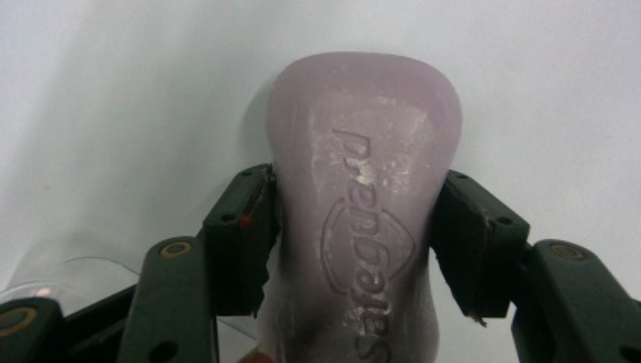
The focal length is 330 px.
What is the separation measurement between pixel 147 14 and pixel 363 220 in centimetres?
9.2

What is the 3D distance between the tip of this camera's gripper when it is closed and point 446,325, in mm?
55

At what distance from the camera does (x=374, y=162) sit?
0.247ft

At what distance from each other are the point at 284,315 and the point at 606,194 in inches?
4.46

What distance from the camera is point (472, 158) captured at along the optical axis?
0.355ft

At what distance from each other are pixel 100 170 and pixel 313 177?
0.253ft

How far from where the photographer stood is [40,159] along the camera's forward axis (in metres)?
0.107

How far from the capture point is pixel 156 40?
0.103 meters

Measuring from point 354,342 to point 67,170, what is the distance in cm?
10.5

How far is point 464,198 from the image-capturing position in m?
0.078

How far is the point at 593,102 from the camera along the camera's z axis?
10.7 centimetres

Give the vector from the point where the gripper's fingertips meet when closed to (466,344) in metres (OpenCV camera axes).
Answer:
(0.042, 0.050, 0.002)

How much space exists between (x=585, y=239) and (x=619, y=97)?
0.048 m

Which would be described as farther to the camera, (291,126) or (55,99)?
(55,99)

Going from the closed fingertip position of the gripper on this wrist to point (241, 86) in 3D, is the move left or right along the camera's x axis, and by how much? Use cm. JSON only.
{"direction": "left", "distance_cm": 3.5}

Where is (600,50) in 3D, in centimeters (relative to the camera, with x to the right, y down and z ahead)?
(9.0, -4.2, 10.5)

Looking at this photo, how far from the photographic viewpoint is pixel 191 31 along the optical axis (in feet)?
0.337

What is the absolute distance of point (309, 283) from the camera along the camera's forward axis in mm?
79

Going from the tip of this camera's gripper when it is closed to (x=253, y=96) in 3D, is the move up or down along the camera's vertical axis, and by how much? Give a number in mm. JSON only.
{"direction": "up", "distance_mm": 35}

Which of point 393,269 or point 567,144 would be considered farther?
point 567,144

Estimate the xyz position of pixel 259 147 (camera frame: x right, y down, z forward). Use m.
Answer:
(-0.020, -0.011, 0.107)

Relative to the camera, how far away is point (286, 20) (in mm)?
103

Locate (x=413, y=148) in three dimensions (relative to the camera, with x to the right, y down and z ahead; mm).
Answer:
(21, -8, 76)

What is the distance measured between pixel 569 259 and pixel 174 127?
0.110m
